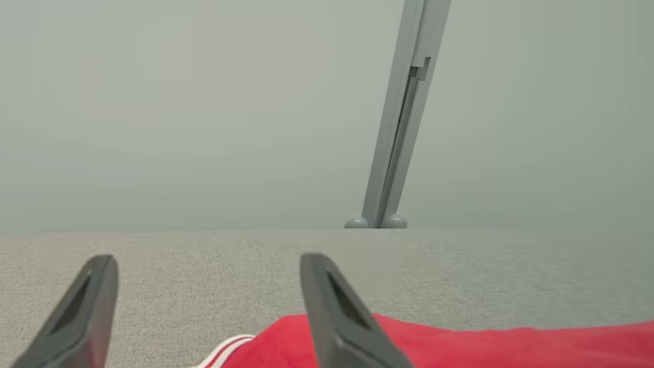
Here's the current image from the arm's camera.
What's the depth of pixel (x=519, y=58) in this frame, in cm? About 80.3cm from the camera.
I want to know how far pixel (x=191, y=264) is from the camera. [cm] Roughly 38.0cm from the viewpoint.
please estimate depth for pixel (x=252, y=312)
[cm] It's roughly 32.4cm from the lens.
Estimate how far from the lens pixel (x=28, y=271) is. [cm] It's about 33.7cm away.
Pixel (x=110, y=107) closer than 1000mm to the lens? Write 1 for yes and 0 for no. 1
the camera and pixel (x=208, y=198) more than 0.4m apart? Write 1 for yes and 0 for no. 1
